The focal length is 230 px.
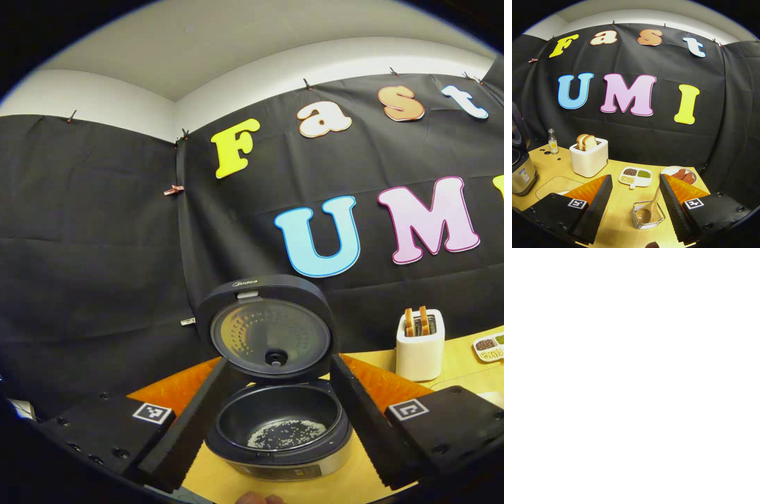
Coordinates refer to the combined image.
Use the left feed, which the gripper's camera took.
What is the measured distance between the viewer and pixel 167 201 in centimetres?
107.8

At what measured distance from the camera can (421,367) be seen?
1.185ft

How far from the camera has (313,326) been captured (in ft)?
1.113

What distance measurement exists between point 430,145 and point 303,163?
21.66 inches

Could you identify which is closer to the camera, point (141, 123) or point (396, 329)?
point (396, 329)

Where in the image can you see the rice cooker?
(281, 436)

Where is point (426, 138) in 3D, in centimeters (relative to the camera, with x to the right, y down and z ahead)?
(66.6, -52.2, 57.2)

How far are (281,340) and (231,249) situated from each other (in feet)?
2.214

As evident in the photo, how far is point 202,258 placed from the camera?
1079 millimetres

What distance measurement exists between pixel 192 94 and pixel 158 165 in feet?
3.281

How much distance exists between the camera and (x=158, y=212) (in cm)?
102.1

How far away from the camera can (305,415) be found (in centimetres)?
34.1

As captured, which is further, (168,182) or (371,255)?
(168,182)

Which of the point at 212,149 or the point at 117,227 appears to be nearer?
the point at 117,227

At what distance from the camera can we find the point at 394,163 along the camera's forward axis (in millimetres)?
662

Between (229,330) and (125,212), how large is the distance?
809 millimetres

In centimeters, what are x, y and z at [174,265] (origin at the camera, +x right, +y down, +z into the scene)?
(-37.4, 6.9, 102.3)

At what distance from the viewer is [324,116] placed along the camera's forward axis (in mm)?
795
